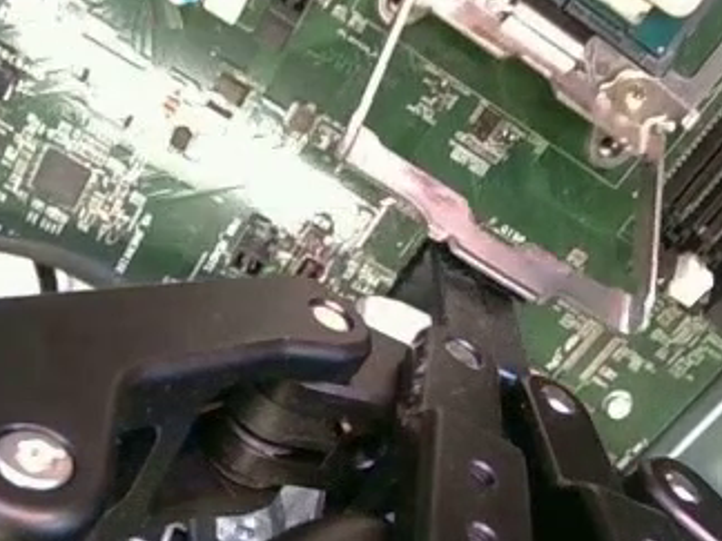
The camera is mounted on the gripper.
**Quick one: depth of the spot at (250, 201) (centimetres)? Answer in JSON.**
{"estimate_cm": 20.7}

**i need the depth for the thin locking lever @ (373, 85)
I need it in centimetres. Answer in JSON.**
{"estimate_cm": 19.3}

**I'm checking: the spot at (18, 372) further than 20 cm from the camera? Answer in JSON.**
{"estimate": false}

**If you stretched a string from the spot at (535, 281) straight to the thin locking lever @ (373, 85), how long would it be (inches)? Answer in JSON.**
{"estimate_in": 2.4}

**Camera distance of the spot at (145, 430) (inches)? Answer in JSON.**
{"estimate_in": 3.7}

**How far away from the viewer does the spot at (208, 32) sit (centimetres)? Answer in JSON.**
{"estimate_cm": 19.1}

